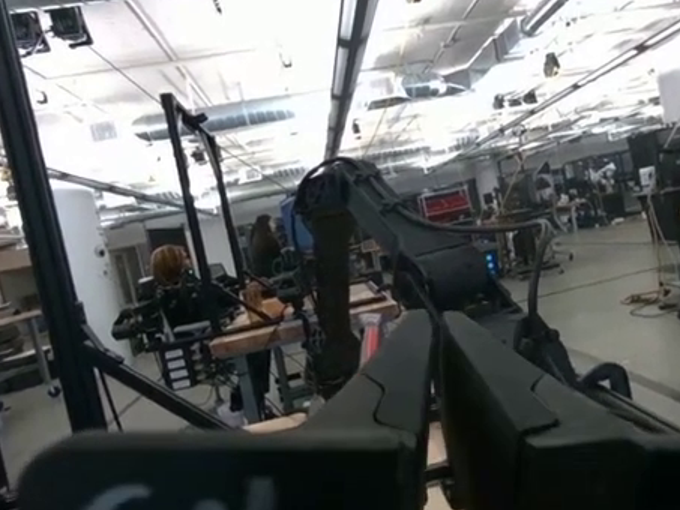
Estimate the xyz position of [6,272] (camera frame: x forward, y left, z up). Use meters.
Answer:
(5.001, 3.177, -0.167)

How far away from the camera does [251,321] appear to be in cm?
223.9

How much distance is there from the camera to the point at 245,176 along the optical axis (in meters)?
5.358

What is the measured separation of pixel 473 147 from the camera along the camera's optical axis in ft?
17.199

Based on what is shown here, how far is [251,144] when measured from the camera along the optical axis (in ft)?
17.312

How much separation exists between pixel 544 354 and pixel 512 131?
17.301 feet

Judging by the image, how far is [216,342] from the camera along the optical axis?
2038 mm

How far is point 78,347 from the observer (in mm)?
758

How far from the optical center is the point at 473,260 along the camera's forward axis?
42.3 centimetres

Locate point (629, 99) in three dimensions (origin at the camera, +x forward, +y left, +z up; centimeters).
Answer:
(481.8, -307.1, 164.9)

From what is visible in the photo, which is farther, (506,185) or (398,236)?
(506,185)

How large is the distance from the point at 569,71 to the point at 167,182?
14.410 ft

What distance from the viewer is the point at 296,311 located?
7.087 ft

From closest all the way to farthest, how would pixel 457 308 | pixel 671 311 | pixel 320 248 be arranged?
pixel 457 308 → pixel 320 248 → pixel 671 311

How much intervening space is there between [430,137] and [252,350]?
3.906 m

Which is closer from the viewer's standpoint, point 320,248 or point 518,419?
point 518,419

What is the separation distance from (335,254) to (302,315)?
4.855 ft

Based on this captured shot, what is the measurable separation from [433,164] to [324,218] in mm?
4957

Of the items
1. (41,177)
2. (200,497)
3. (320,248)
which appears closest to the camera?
(200,497)

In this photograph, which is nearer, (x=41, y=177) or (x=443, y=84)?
(x=41, y=177)

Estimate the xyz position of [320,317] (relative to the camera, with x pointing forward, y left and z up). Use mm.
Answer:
(680, 25, -86)

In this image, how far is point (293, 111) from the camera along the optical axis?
16.633ft

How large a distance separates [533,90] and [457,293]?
17.394 feet
